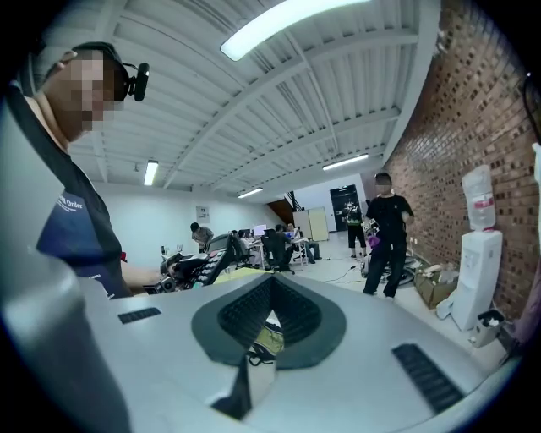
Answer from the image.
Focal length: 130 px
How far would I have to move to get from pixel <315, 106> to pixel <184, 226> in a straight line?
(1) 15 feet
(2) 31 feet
1

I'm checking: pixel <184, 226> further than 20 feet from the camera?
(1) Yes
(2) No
2

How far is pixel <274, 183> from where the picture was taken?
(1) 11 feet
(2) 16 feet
2

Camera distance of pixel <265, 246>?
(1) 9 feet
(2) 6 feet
1

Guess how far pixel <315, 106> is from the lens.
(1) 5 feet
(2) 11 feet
1

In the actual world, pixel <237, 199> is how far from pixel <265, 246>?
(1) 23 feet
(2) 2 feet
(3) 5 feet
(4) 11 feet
4

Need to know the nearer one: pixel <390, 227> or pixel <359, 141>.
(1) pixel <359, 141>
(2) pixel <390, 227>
2

